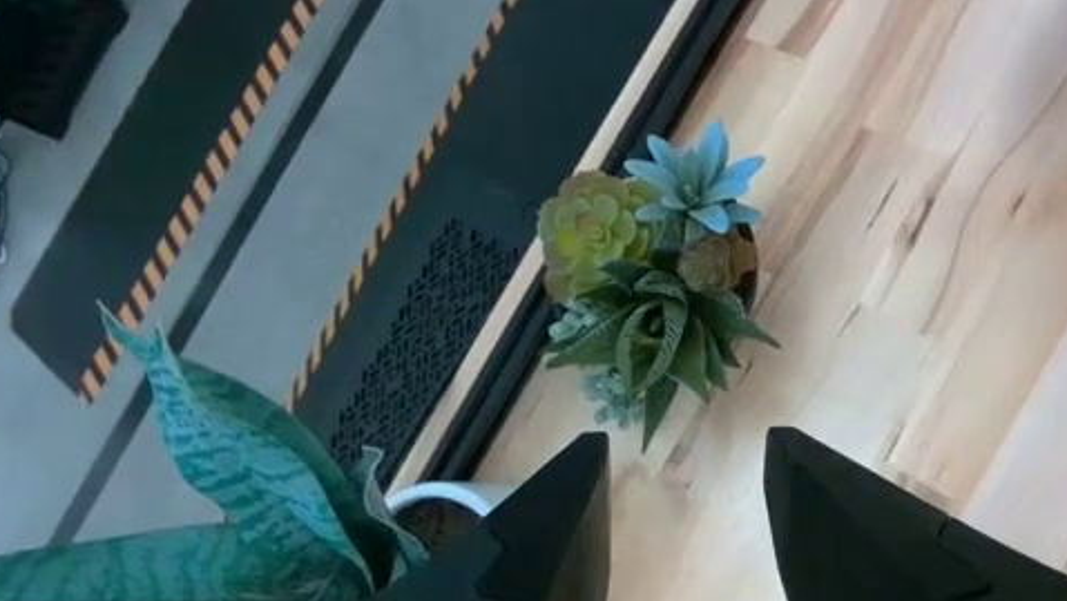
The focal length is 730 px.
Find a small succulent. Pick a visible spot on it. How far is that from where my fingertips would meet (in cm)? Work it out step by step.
Where the fingertips would meet: pixel (685, 462), depth ≈ 11.0 cm
Small succulent: pixel (655, 282), depth ≈ 28.9 cm
Forward = object depth - fingertip depth = 28.9 - 11.0 = 17.9 cm
Right of the fingertips ≈ 0.4 cm
Down from the fingertips ≈ -4.0 cm
Distance = √(forward² + right² + down²) = √(17.9² + 0.4² + (-4.0)²) = 18.3 cm
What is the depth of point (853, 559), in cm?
7.4
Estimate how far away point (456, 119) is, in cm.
151.9
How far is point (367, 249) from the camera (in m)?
1.60
